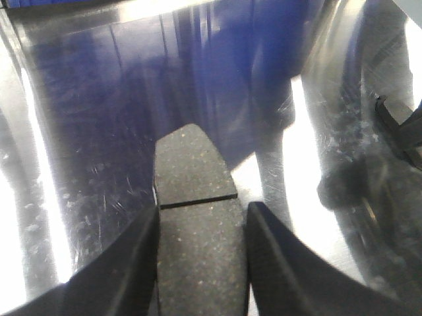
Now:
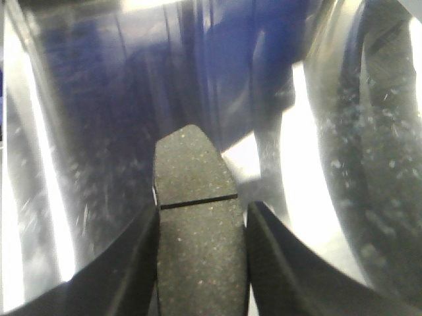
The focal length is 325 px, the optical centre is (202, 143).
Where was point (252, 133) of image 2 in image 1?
[253, 155]
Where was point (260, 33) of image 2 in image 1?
[258, 45]
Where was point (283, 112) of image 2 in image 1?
[284, 131]
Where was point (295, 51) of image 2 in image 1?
[294, 64]
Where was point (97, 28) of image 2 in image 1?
[92, 42]
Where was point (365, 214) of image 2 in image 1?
[371, 241]
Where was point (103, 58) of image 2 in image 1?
[97, 74]
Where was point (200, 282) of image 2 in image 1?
moved
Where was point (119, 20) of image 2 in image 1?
[114, 32]
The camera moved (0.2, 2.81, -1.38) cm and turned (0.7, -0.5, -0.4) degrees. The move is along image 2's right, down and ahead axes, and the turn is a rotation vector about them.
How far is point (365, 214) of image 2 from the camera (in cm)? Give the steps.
Match in image 1: (371, 241)
Lens distortion: small
Corrected for the turn = (371, 241) rotated by (-0.7, 0.5, 0.4) degrees = (375, 247)
Disparity in y = 247 - 214 = 33 px
Pixels from centre = 247 - 143 = 104 px
Depth = (focal length * move down - pixels from centre * move ahead) / disparity = (325 * 2.81 - 104 * (-1.38)) / 33 = (913.25 - (-143.52)) / 33 = 1056.77 / 33 = 32.0 cm
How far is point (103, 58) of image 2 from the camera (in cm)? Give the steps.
Match in image 1: (97, 74)
Lens distortion: small
Corrected for the turn = (97, 74) rotated by (-0.7, 0.5, 0.4) degrees = (101, 78)
Disparity in y = 78 - 58 = 20 px
Pixels from centre = 78 - 143 = -65 px
Depth = (focal length * move down - pixels from centre * move ahead) / disparity = (325 * 2.81 - (-65) * (-1.38)) / 20 = (913.25 - 89.7) / 20 = 823.55 / 20 = 41.2 cm
